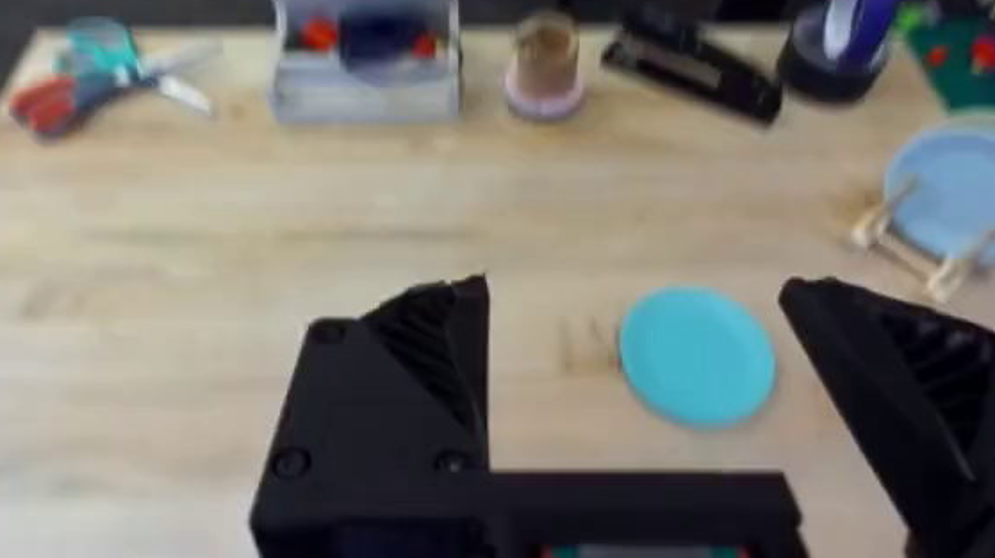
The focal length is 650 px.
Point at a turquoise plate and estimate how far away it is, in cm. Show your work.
Position in the image: (696, 355)
Edges: (619, 358), (774, 358)
Span in pixels = 774 - 619 = 155 px
Actual span ~ 11.6 cm
Distance from the camera = focal length * actual span / span in pixels = 650 * 11.6 / 155 = 48.6 cm
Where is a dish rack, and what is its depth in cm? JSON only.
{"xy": [949, 279], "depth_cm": 51.9}
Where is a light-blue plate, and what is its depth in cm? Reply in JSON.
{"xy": [972, 188], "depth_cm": 49.0}
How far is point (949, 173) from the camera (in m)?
0.497
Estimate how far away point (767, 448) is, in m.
0.460
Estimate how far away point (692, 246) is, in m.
0.555
